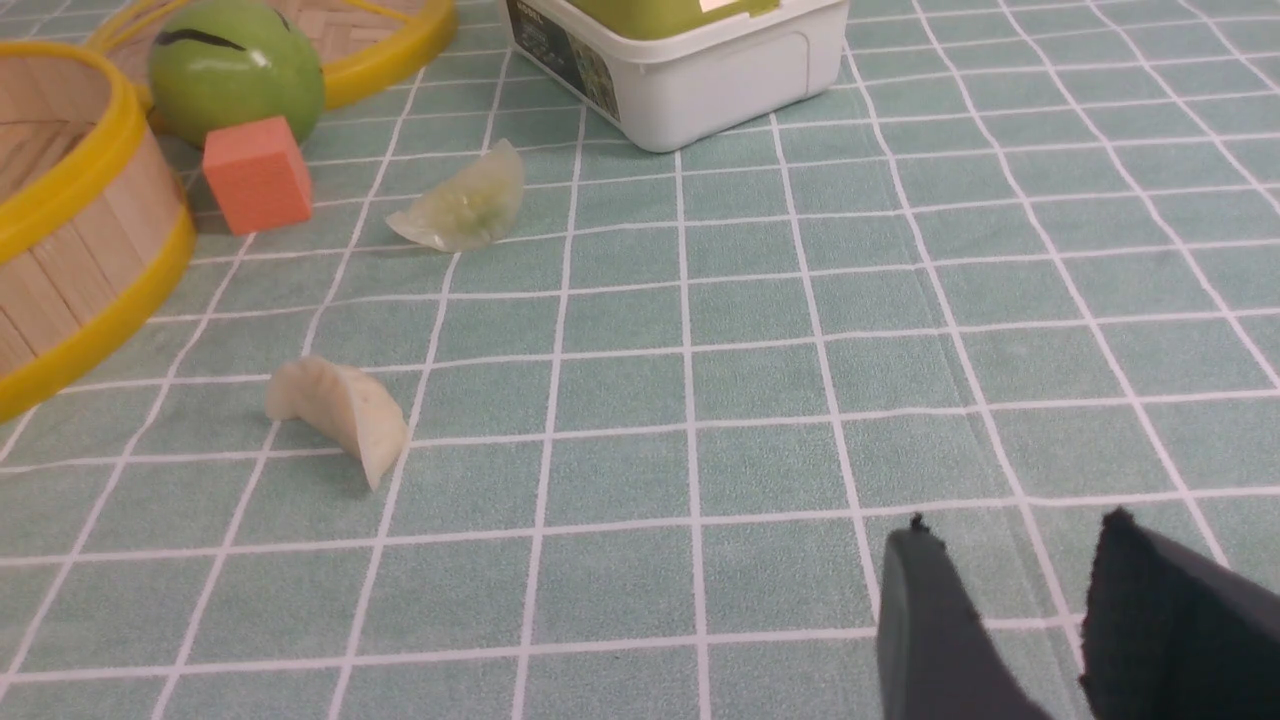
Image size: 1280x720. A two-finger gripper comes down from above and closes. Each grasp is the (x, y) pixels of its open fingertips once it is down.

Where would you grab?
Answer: [[298, 456], [402, 379]]

